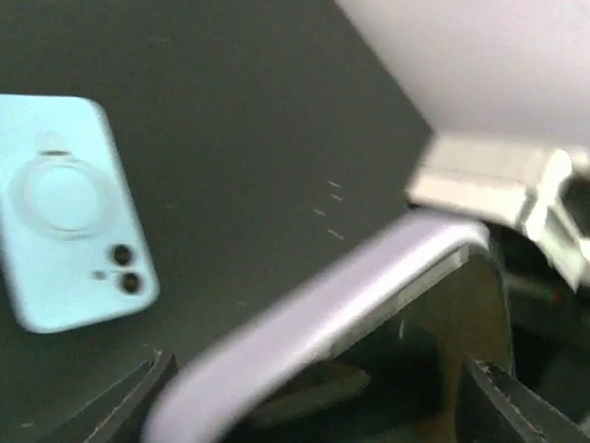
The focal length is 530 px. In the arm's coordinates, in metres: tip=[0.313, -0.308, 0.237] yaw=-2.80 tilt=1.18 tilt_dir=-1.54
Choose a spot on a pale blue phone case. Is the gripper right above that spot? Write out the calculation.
Pale blue phone case: pixel (72, 249)
Where the gripper would land: (318, 388)
Offset right in the image: about -0.022 m
Offset up in the image: about 0.127 m
Image right, in the arm's axes = (cos(yaw), sin(yaw)) = (cos(-2.80), sin(-2.80)) = (-0.942, -0.335)
Image up, in the arm's axes = (-sin(yaw), cos(yaw)) = (0.335, -0.942)
Move = offset right * image right + offset up * image up = -0.022 * (-0.942, -0.335) + 0.127 * (0.335, -0.942) = (0.063, -0.112) m
New position = tip + move = (0.313, -0.308) + (0.063, -0.112) = (0.376, -0.420) m
Distance to move = sqrt(0.063^2 + (-0.112)^2) = 0.129 m
Lined up (within 0.02 m)? 0.129 >= 0.02, so no
